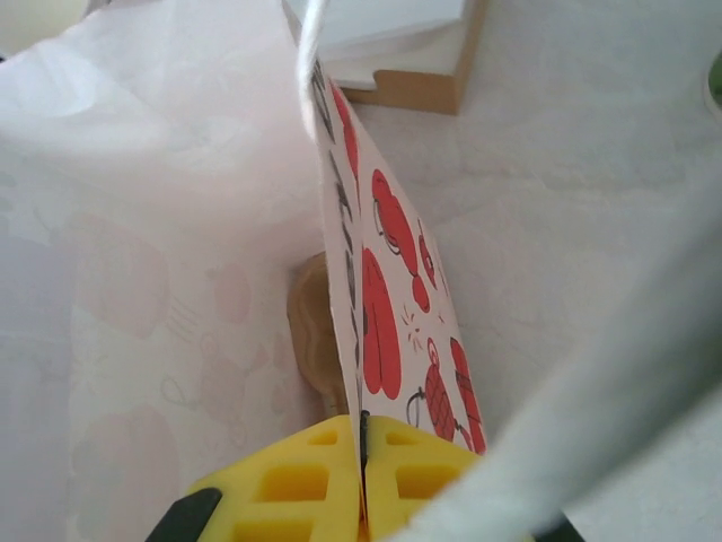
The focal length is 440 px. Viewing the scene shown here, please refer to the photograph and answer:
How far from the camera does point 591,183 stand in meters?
0.33

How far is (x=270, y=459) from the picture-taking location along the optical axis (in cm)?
7.2

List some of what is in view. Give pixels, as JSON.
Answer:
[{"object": "red-and-white paper bag", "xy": [389, 295]}]

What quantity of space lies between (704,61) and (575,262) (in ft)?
0.56

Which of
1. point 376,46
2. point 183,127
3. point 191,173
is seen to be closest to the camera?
point 183,127

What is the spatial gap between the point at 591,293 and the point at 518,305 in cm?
5.1

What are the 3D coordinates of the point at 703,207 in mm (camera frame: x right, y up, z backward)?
(242, 46, -306)

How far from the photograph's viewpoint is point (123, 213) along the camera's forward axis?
19.3cm

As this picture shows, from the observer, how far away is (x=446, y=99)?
13.49 inches

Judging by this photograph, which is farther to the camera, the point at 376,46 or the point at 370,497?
the point at 376,46

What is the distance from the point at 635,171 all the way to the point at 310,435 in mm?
338

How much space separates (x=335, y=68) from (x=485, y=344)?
9.54 inches

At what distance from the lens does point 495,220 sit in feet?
1.12

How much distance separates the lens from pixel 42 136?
152 mm

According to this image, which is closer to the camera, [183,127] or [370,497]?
[370,497]

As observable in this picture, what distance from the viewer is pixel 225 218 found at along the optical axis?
0.730 feet

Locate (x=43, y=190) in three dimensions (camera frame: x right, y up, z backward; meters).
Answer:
(-0.117, 0.031, -0.165)

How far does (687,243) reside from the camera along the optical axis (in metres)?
0.30
